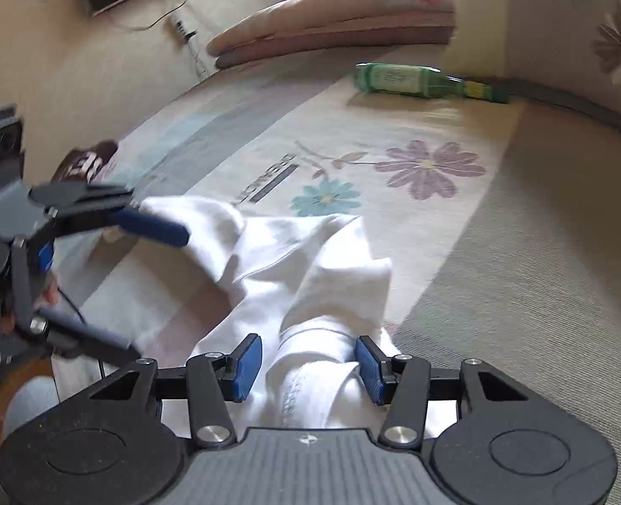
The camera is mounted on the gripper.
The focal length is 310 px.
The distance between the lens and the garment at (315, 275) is 0.163 m.
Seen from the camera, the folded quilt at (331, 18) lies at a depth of 0.695 m.
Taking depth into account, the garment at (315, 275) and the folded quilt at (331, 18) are 0.843 m apart.
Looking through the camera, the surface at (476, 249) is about 0.213 m away.
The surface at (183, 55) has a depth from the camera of 1.536 m.
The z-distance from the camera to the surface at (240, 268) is 0.219 m.
